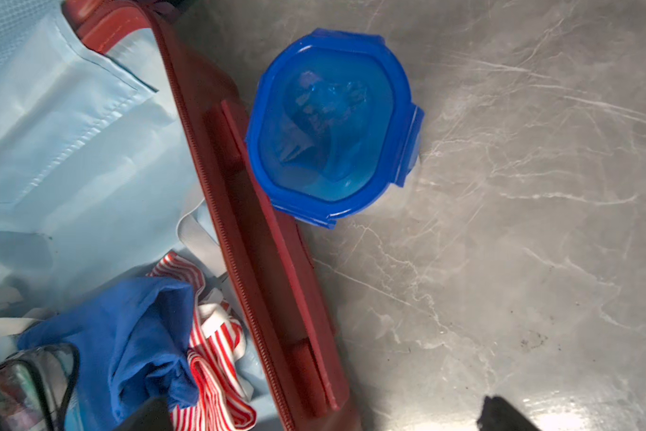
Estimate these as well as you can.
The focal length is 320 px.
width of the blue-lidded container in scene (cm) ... 8
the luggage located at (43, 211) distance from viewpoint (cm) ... 40
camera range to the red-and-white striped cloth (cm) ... 28
